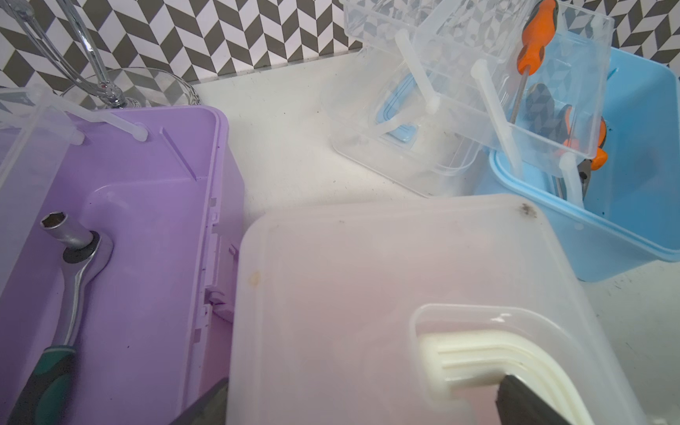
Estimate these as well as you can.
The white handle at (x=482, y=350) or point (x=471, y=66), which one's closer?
the white handle at (x=482, y=350)

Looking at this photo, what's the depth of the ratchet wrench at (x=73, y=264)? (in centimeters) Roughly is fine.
approximately 22 cm

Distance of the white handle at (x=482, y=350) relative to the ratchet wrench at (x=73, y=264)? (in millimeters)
approximately 293 mm

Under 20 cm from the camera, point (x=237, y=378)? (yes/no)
yes

